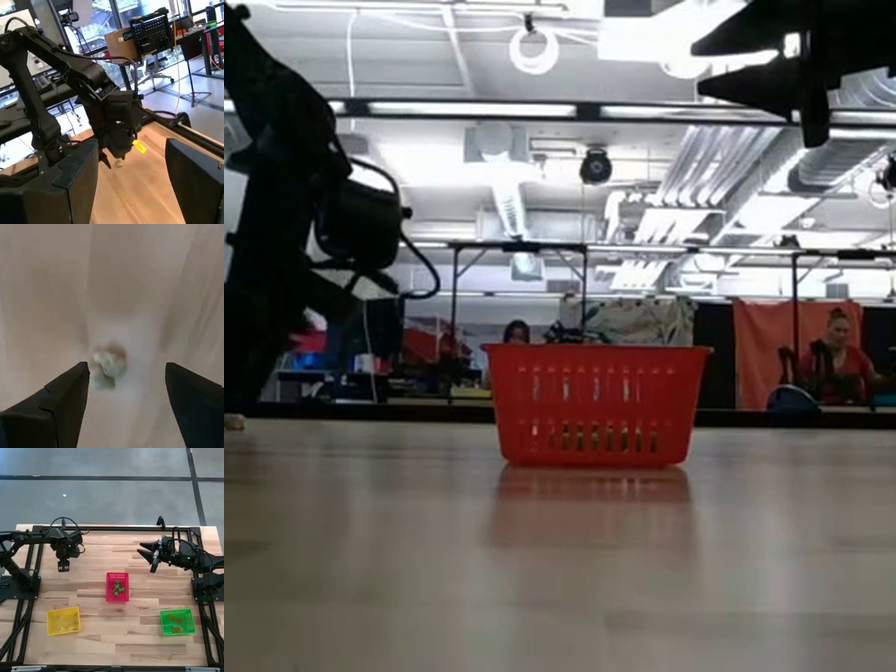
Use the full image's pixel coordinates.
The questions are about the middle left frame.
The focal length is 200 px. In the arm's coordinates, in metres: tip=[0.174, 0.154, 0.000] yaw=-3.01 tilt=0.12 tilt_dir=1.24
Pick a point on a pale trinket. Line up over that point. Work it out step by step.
Pale trinket: at (109, 363)
Spot straight below the gripper: (129, 359)
Error right in the picture ≈ -0.013 m
Error up in the picture ≈ -0.003 m
Picture right, in the arm's axes = (cos(yaw), sin(yaw)) = (cos(-3.01), sin(-3.01)) = (-0.991, -0.131)
Picture up, in the arm's axes = (-sin(yaw), cos(yaw)) = (0.131, -0.991)
Move = error right × picture right + error up × picture up = -0.013 × (-0.991, -0.131) + (-0.003) × (0.131, -0.991) = (0.012, 0.005) m
Target = tip + move = (0.174, 0.154) + (0.012, 0.005) = (0.186, 0.159) m
Length of the move = √(0.012² + 0.005²) = 0.013 m
Lined up already (within 0.02 m)? 0.013 < 0.02, so yes
